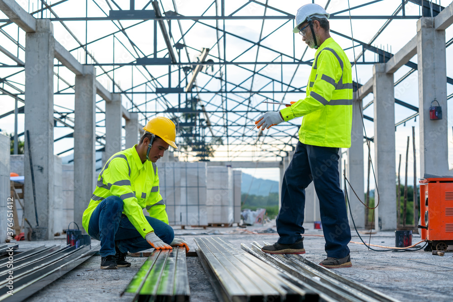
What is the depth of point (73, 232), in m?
6.504
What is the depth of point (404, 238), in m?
6.027
